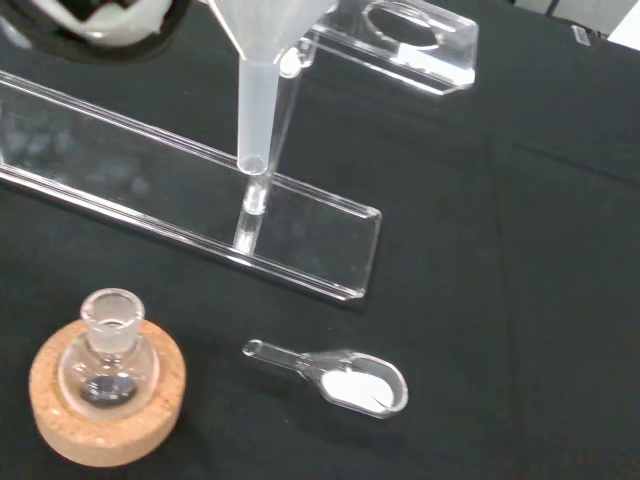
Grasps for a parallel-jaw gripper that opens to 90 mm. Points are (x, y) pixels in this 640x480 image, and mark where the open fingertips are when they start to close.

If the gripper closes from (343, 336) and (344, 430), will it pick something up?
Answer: Yes

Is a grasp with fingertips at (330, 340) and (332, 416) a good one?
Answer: Yes

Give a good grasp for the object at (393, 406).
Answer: [[321, 402], [325, 348]]

